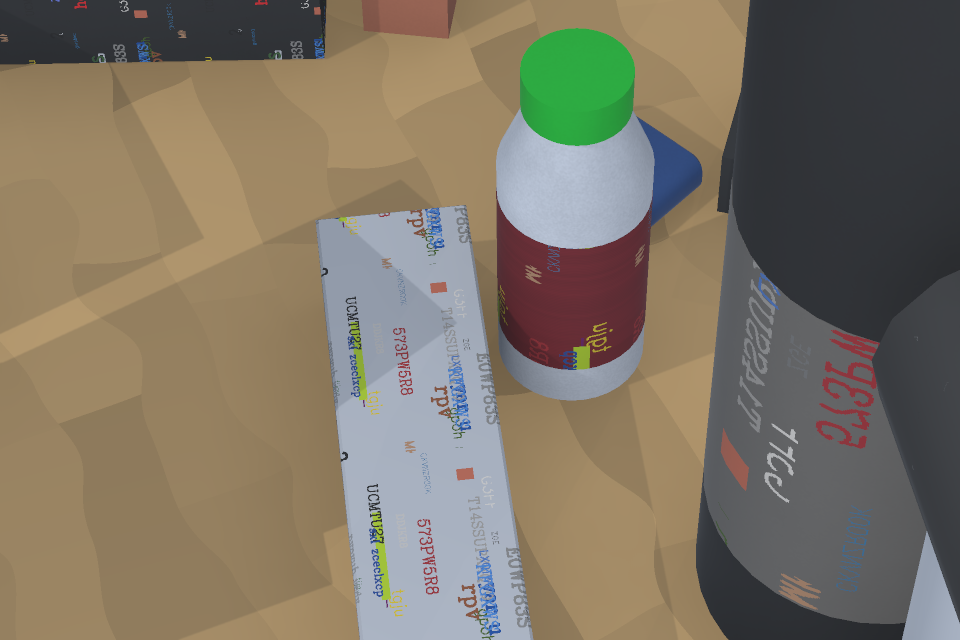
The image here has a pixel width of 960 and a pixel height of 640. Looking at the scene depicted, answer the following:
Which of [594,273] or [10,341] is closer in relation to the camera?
[594,273]

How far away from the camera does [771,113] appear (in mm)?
534

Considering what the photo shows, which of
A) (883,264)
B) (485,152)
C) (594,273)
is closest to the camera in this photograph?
(883,264)

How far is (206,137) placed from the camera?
80.6cm

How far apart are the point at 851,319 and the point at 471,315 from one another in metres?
0.178

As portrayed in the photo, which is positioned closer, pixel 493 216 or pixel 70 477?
pixel 70 477

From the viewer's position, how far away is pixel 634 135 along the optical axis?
676 mm

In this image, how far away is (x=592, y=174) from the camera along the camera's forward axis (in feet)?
2.199

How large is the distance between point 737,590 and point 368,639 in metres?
0.099

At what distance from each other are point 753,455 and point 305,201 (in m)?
0.219

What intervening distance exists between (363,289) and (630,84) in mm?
108

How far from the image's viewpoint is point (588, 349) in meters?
0.722

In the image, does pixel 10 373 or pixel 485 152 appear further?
pixel 485 152

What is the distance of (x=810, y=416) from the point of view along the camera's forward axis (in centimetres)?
59.0

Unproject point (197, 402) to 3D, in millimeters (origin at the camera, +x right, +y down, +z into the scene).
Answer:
(-83, 24, 743)

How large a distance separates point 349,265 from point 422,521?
90 millimetres

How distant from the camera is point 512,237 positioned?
69.6cm

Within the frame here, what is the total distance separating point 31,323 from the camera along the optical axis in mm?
761

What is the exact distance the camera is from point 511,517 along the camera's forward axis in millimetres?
671

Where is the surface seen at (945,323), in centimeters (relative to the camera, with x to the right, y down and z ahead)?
(9.3, 0.1, 51.0)

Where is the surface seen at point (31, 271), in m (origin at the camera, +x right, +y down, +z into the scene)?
(-0.137, -0.015, 0.774)

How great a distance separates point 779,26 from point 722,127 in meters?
0.292

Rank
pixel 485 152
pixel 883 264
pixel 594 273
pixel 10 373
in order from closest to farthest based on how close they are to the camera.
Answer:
pixel 883 264
pixel 594 273
pixel 10 373
pixel 485 152
